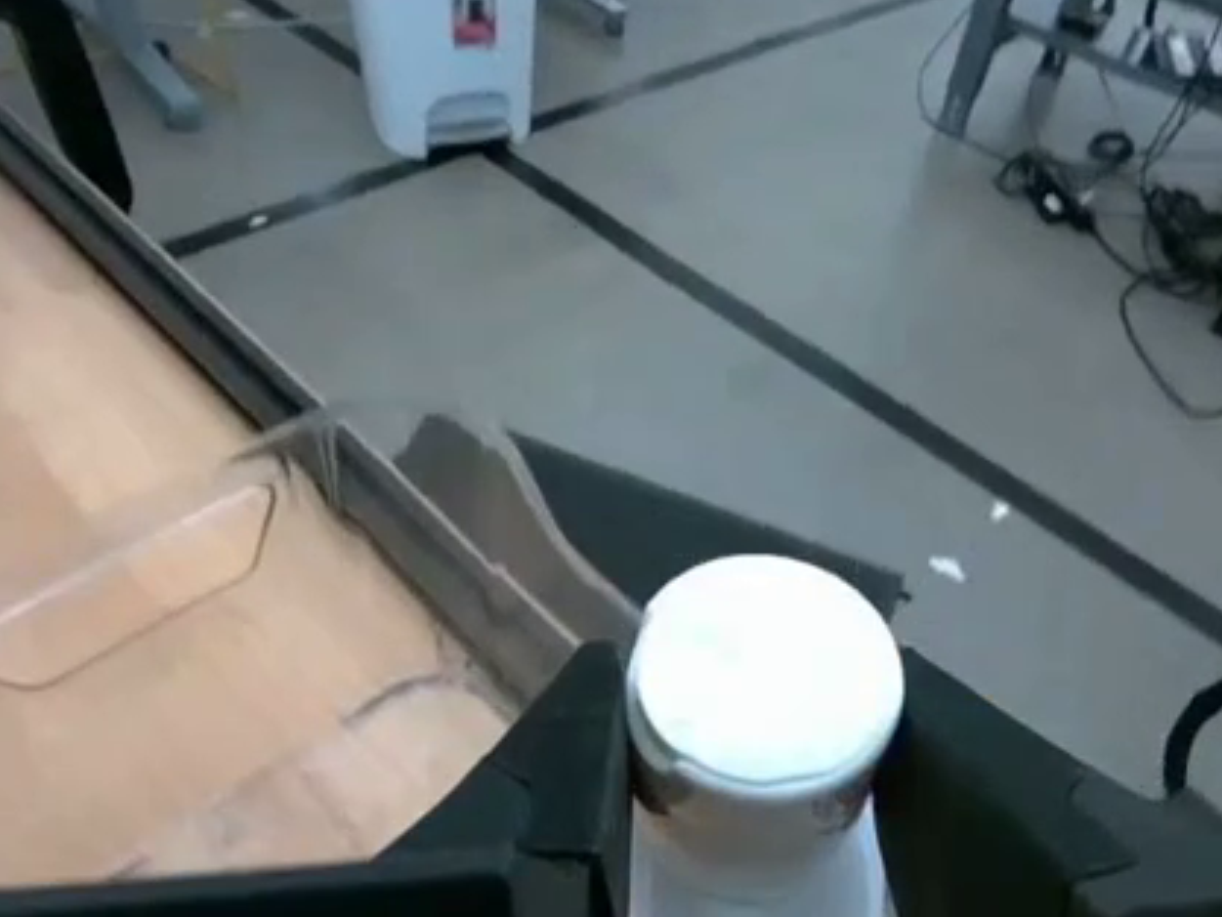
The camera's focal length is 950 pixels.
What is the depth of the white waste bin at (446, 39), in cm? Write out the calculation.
Physical span: about 35.3 cm
Edge pixels: (364, 74), (531, 74)
Span in the image = 531 - 364 = 167 px
Depth = focal length * physical span / span in the image = 950 * 35.3 / 167 = 200.8 cm
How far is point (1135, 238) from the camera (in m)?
2.194
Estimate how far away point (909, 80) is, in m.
2.643
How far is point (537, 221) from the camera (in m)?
1.986
